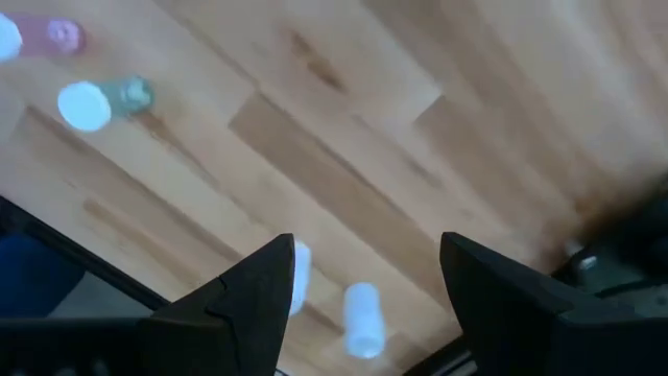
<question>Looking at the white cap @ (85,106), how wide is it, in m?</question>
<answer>About 0.028 m.</answer>
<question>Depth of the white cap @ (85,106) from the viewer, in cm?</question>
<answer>About 19.5 cm.</answer>
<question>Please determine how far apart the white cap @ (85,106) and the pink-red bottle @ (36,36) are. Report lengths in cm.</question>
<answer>About 5.7 cm.</answer>
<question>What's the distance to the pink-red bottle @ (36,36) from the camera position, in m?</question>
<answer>About 0.202 m.</answer>
